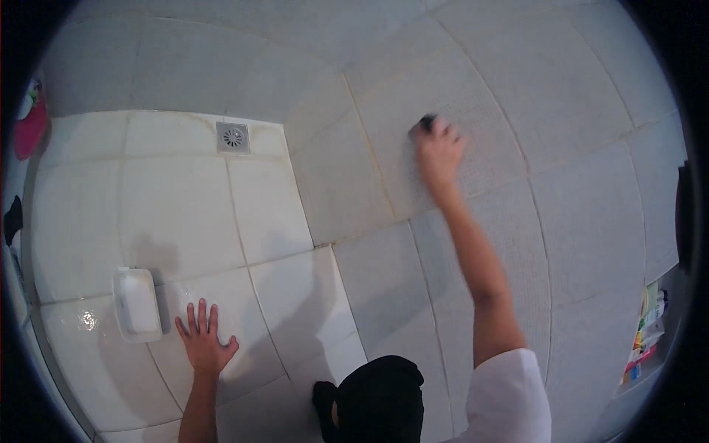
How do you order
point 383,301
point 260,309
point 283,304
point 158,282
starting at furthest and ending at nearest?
point 383,301 → point 283,304 → point 260,309 → point 158,282

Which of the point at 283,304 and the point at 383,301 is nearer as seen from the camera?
the point at 283,304

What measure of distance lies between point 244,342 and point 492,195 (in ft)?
2.089

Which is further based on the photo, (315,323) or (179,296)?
(315,323)

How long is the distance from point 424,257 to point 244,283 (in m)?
0.446

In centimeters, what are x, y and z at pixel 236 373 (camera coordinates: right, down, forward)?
(-24.9, 34.6, 36.8)

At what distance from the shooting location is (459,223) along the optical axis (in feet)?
1.131

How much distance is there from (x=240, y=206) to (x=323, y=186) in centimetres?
23.4

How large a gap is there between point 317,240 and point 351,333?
1.059 feet

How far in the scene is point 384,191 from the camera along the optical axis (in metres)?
0.507

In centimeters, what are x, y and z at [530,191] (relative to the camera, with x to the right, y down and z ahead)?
(37.2, -5.4, 34.7)

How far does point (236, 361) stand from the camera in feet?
1.249

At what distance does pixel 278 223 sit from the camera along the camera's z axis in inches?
24.03

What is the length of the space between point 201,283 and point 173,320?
4.47 inches

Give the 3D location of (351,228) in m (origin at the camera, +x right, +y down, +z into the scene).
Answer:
(0.010, 0.028, 0.582)

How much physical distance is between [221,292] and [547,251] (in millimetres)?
723

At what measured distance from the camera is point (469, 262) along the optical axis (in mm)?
316

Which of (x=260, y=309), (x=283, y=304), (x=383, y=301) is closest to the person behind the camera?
(x=260, y=309)

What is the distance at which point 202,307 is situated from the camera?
0.386 metres

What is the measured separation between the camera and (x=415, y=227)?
0.543m

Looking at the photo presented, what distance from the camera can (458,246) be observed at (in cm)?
33.6

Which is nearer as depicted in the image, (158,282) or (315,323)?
(158,282)

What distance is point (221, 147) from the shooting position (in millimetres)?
546
